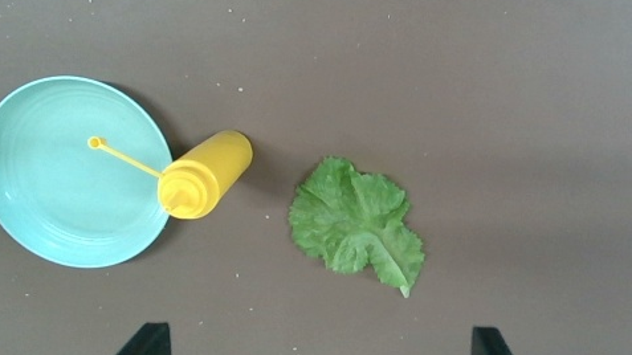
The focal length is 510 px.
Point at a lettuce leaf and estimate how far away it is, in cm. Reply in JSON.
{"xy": [346, 215], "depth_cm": 53.3}
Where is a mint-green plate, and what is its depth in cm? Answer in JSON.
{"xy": [81, 208], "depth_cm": 53.9}
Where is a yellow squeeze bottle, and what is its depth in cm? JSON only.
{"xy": [195, 182], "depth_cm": 38.3}
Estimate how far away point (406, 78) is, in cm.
51.2
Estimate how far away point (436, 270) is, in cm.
55.4
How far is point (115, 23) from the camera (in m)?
0.503
